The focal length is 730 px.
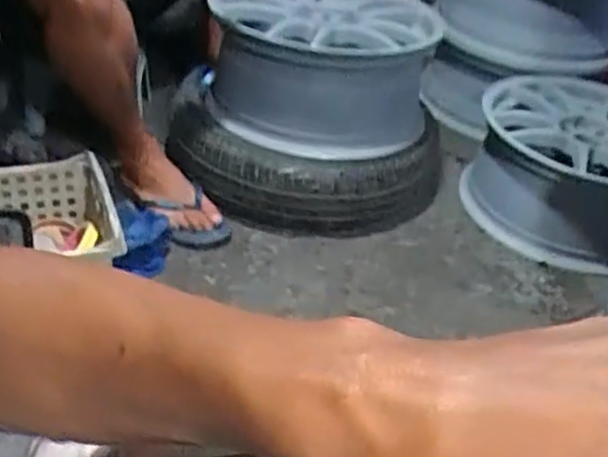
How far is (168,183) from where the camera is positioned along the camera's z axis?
1.360m

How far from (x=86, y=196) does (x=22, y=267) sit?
0.979m

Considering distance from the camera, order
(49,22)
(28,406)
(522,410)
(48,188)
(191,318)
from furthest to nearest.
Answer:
(48,188), (49,22), (28,406), (191,318), (522,410)

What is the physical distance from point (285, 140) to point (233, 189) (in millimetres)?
137

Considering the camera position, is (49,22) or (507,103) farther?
(507,103)

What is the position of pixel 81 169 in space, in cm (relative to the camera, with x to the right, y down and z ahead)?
(-37.9, -10.0, 124.3)

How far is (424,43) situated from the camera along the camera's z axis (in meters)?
1.478

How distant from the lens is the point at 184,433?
247mm

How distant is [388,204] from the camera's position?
1485 millimetres

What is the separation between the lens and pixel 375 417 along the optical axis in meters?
0.189

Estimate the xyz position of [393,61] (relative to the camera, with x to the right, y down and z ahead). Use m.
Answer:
(0.167, -0.311, 1.342)

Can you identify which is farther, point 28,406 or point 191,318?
point 28,406

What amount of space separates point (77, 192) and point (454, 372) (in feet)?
3.772

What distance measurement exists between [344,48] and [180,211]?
0.448 meters

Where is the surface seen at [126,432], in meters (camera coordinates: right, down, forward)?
(-0.065, 0.075, 0.269)

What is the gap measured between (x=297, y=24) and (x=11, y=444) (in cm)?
114.0

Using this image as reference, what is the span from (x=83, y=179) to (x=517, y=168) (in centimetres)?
84.9

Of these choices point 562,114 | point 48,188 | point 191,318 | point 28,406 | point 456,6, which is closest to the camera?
point 191,318

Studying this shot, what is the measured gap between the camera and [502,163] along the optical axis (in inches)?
59.03

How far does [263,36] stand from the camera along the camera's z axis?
4.238 ft

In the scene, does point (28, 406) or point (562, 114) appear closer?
point (28, 406)

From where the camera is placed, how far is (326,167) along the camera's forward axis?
1.362 meters

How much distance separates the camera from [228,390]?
21.4 cm
